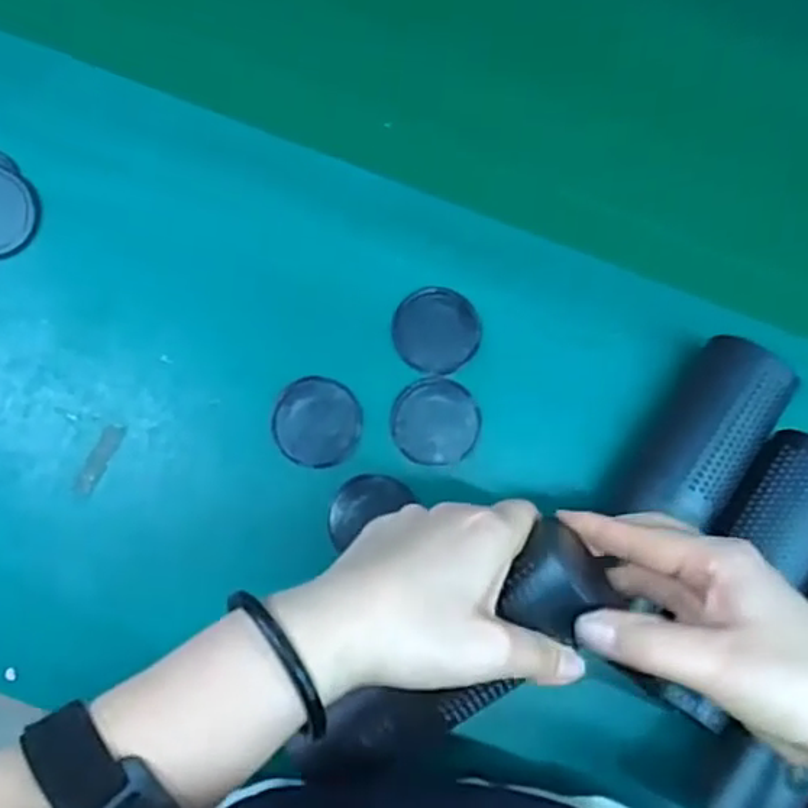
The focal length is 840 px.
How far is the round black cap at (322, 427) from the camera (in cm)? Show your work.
Edge pixels: (271, 421), (363, 421)
Actual span ≈ 5.2 cm
Span in the image = 363 − 271 = 92 px
Depth = focal length × actual span / span in the image = 840 × 5.2 / 92 = 47.5 cm
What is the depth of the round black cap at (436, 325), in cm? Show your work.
Edge pixels: (391, 329), (482, 329)
Actual span ≈ 5.3 cm
Span in the image = 482 − 391 = 91 px
Depth = focal length × actual span / span in the image = 840 × 5.3 / 91 = 48.9 cm
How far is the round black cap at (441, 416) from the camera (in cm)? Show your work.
Edge pixels: (389, 422), (481, 422)
Actual span ≈ 5.2 cm
Span in the image = 481 − 389 = 92 px
Depth = focal length × actual span / span in the image = 840 × 5.2 / 92 = 47.5 cm
